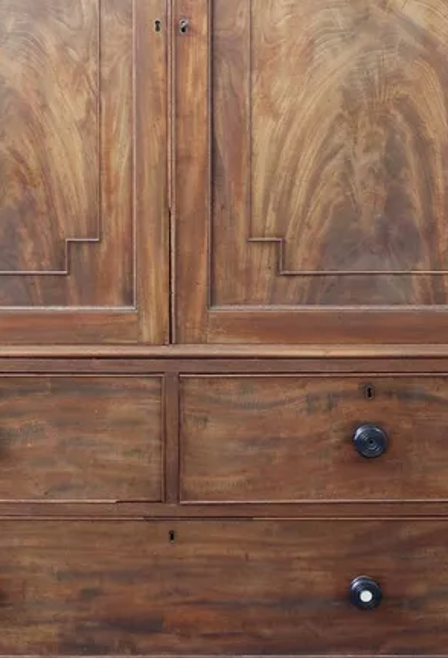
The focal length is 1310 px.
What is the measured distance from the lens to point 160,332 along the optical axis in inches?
82.0

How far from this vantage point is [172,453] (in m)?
2.09

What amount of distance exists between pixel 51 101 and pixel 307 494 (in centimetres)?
75

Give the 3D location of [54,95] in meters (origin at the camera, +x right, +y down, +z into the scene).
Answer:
(-0.27, -0.37, 2.05)

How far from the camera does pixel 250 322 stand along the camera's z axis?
2.09m

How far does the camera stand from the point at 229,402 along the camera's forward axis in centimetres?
209

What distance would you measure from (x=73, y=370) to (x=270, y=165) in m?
0.45

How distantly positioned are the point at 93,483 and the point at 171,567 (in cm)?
19

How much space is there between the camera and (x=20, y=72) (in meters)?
2.04

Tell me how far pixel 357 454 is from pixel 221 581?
0.98 feet

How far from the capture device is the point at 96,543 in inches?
83.5

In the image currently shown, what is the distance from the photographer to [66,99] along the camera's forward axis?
6.72 ft

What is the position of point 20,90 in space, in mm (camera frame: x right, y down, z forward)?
(-323, -378, 2048)

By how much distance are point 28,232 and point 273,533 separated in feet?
2.06

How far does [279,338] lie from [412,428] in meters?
0.26

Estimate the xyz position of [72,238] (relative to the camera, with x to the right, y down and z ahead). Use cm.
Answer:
(-24, -15, 208)

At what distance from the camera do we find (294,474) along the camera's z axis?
2113 millimetres

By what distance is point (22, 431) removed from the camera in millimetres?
2093
